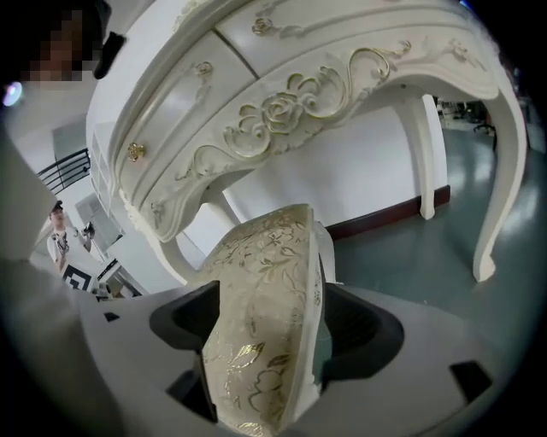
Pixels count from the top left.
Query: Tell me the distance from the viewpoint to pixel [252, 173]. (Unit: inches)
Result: 23.7 in
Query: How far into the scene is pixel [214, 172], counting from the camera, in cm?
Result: 14.4 cm
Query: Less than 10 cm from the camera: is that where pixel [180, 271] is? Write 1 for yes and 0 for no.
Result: 0
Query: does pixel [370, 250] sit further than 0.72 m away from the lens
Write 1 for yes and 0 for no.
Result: 0
